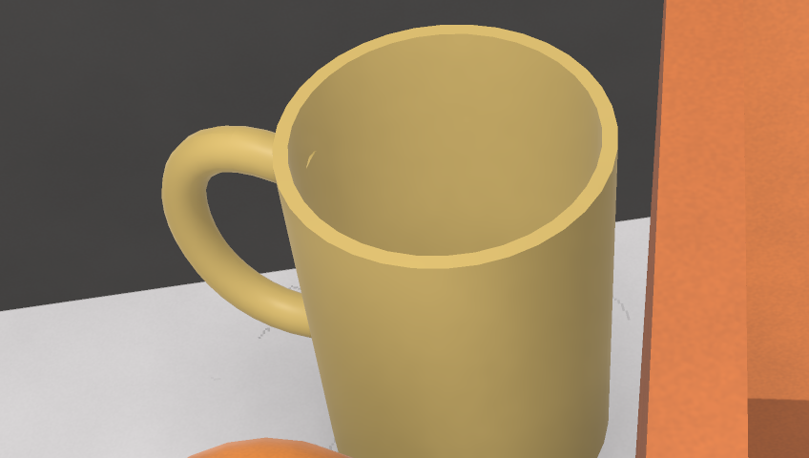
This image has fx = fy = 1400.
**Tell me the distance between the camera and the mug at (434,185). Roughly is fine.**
321 millimetres

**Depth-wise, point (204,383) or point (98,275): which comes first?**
point (204,383)

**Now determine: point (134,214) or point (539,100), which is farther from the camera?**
point (134,214)

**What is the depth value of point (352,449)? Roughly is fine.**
312 millimetres

